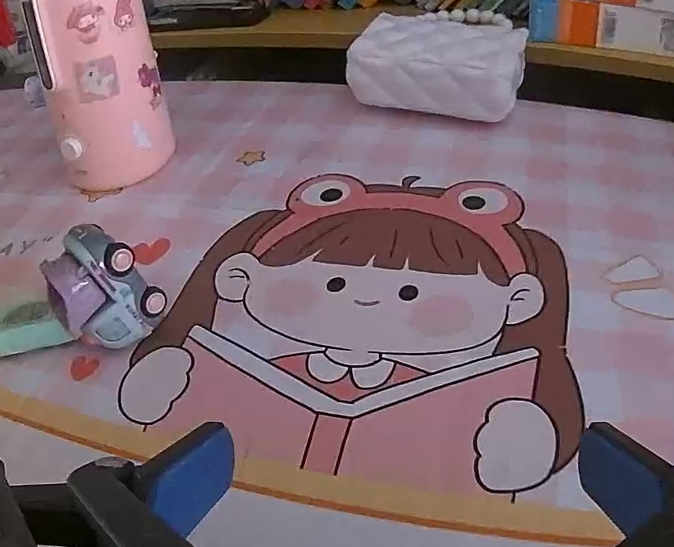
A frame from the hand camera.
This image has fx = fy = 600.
Guess how far the point at x=506, y=400 is from the lens. Measure in mm. Digits only. Answer: 242
distance from camera to the point at x=611, y=45, in mm? Digits only. Answer: 434
Camera distance of the point at x=155, y=473, in mm? Digits only. Answer: 101
